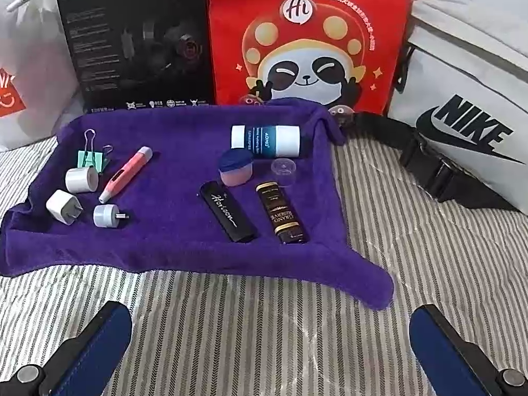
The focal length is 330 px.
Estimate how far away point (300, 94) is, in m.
0.388
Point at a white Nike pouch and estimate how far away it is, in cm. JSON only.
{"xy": [509, 110], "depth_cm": 27.6}
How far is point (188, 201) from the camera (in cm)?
32.7
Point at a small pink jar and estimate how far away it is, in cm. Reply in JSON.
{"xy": [235, 167], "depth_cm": 31.9}
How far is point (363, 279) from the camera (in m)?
0.249
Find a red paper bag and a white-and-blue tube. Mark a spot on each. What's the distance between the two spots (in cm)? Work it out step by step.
Red paper bag: pixel (307, 14), depth ~ 31.6 cm
White-and-blue tube: pixel (265, 141), depth ~ 34.6 cm
Offset across the image ~ 15.2 cm
Depth offset = 34.6 - 31.6 = 3.0 cm
Distance = sqrt(offset across the image**2 + depth offset**2) = sqrt(15.2**2 + 3.0**2) = 15.5 cm
